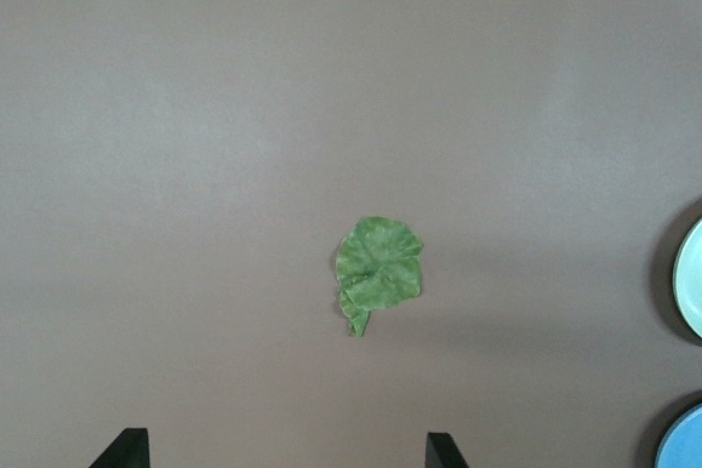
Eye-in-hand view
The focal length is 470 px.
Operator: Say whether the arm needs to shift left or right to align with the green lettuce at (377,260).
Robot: right
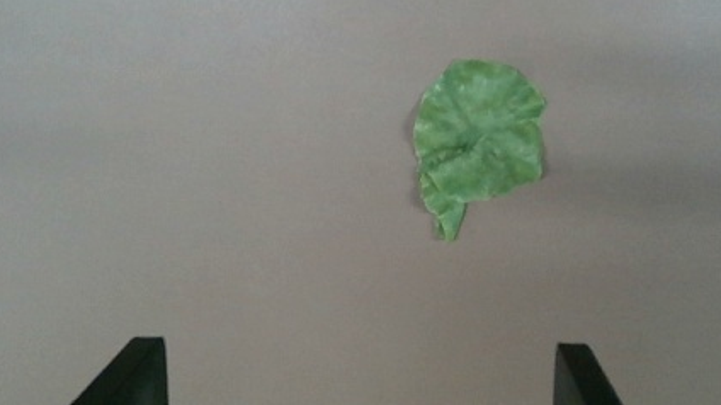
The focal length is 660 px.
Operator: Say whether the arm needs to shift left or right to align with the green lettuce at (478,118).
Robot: right
